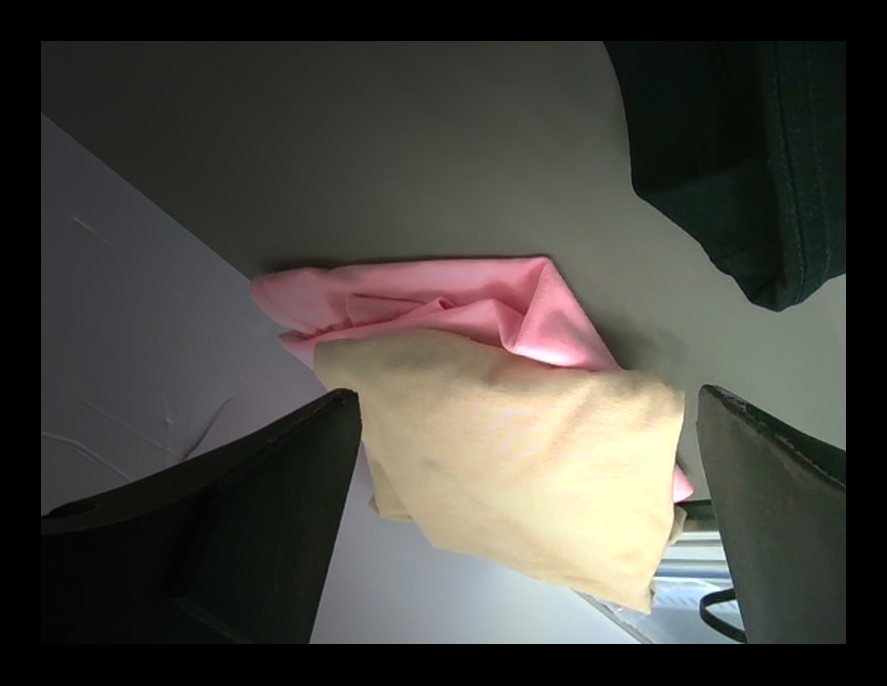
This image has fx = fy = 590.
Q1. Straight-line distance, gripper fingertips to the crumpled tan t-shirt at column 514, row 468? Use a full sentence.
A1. The distance separating the crumpled tan t-shirt at column 514, row 468 from the fingertips is 13.1 centimetres.

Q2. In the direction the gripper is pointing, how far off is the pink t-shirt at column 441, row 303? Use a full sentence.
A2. Only counting the approach direction, the pink t-shirt at column 441, row 303 is forward of the fingertip plane by 10.8 centimetres.

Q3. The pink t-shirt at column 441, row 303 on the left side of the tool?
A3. Yes

